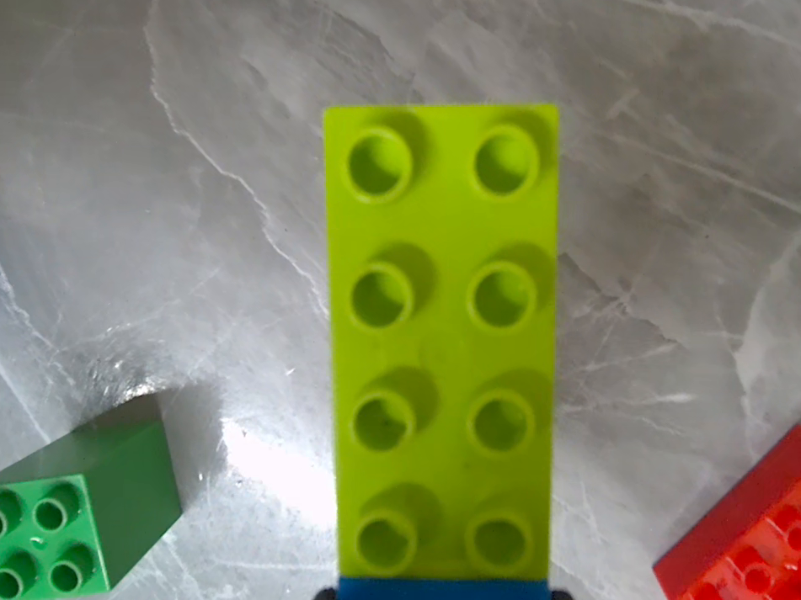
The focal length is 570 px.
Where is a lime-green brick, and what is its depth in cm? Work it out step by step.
Location: (439, 177)
Edge pixels: (441, 106), (441, 579)
Size in pixels = 579 - 106 = 473 px
Actual size ≈ 6.2 cm
Distance = focal length · actual size / size in pixels = 570 · 6.2 / 473 = 7.5 cm
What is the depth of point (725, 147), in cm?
16.6
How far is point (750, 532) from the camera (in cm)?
16.2
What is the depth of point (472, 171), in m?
0.075
